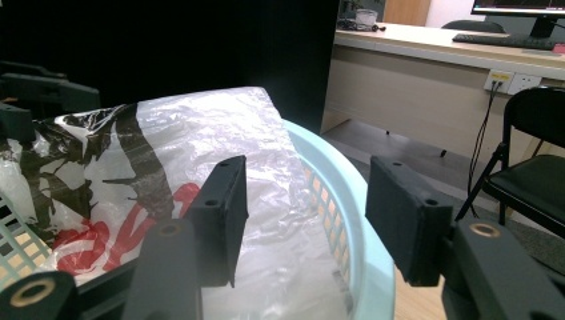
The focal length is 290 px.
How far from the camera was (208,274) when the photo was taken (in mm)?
77

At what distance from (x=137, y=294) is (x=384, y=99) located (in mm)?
1695

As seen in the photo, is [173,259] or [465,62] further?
[465,62]

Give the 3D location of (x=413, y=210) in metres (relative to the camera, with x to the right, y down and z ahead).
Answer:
(0.034, 0.013, 0.075)

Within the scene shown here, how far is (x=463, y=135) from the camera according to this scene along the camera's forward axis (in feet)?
4.545

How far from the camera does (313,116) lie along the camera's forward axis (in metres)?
1.581

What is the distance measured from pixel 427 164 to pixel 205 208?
1947 millimetres

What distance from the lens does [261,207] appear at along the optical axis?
0.172 m

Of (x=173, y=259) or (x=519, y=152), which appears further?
(x=519, y=152)

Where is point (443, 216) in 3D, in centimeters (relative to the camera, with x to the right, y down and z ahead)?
(4.1, 1.4, 7.2)

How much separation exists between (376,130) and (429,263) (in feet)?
7.309

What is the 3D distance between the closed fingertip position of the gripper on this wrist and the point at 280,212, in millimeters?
64

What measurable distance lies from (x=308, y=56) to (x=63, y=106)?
1.280 m

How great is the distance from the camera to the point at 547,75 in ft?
3.543

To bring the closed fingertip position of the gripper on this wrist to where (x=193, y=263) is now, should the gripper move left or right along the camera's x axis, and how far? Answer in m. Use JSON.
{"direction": "left", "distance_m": 0.026}

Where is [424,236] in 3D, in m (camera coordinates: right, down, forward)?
(0.037, 0.020, 0.074)

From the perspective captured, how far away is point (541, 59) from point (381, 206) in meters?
1.451

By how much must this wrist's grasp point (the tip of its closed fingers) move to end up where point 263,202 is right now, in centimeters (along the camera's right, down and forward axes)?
(-2.0, 1.7, 6.2)

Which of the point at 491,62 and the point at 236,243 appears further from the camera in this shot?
the point at 491,62

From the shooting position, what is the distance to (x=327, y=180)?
0.643 ft

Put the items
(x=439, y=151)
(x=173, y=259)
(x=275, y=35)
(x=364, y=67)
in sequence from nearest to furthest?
(x=173, y=259) → (x=275, y=35) → (x=364, y=67) → (x=439, y=151)

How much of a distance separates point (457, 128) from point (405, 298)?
50.11 inches

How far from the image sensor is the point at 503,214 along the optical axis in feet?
4.407

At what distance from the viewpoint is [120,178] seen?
0.667 feet

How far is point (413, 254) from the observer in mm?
76

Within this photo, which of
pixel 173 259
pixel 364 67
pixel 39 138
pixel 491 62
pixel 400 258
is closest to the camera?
pixel 173 259

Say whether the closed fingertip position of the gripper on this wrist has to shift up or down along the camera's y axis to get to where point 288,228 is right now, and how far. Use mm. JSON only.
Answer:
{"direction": "down", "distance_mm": 31}
